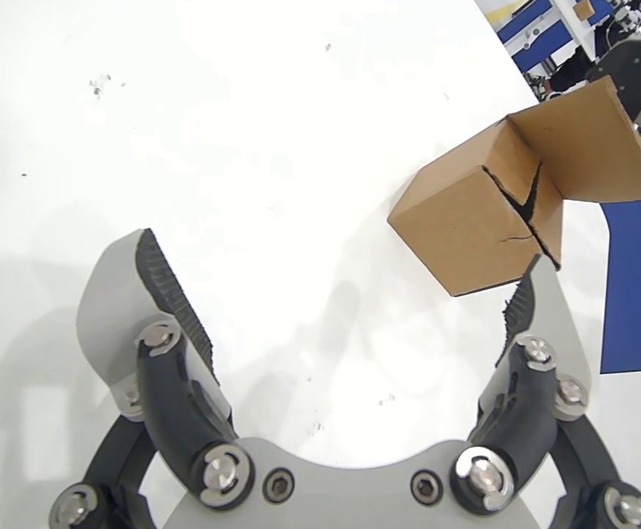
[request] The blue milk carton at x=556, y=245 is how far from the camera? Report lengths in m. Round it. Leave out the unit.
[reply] Can't see any blue milk carton.
[request] Find a carton. Give the pixel, then the depth in m.
[reply] x=479, y=230, 0.21 m
